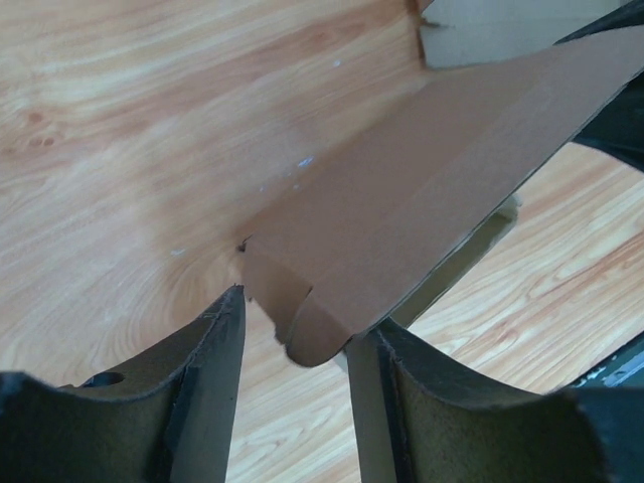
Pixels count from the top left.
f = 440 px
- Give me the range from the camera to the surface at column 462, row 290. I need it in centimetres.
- ~26.7 cm
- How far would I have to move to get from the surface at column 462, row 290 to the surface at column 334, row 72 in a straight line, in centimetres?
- ~14.6 cm
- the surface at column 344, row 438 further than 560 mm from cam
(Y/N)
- N
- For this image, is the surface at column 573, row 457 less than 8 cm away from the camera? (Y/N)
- Y
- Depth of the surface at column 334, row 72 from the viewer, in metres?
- ~0.228 m
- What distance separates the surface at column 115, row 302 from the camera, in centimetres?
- ~20.1 cm
